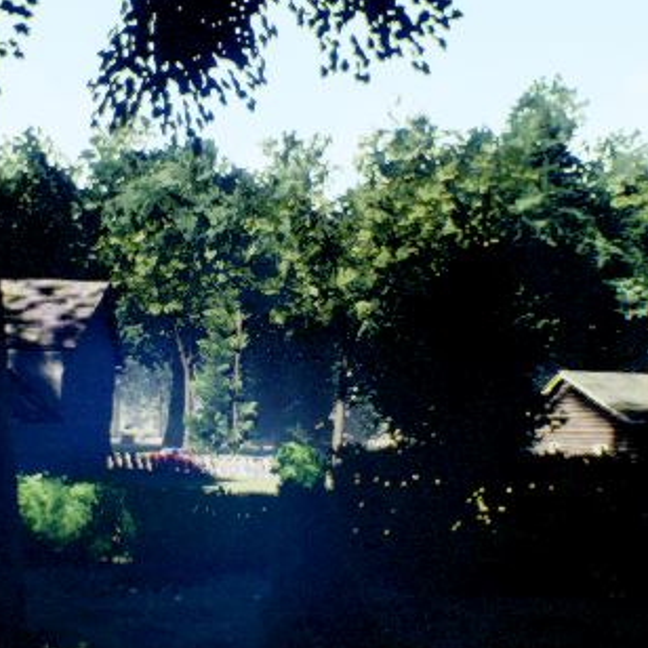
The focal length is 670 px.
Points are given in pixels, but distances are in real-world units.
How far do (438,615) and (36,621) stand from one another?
7.83 metres

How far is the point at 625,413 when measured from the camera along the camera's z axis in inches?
1071

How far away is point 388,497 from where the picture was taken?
57.5ft

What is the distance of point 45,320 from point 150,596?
2347 centimetres

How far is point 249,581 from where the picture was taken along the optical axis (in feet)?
50.8

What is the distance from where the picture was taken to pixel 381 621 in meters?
6.75

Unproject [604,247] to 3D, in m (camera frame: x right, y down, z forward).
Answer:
(27.30, -7.59, 73.03)

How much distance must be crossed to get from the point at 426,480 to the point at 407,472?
288 cm

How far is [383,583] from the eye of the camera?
16.5 metres

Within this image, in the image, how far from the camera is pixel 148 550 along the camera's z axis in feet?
54.5

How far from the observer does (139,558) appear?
1696 centimetres

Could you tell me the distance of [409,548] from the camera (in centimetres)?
1704

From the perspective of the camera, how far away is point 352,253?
49383 millimetres

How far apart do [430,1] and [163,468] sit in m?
38.2

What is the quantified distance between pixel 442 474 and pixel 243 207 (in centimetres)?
6168

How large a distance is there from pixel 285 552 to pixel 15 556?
7.62 m

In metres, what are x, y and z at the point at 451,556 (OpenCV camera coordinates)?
(3.29, 6.29, 18.94)

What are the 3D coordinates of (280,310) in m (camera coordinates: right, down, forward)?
(-2.88, -0.81, 41.94)
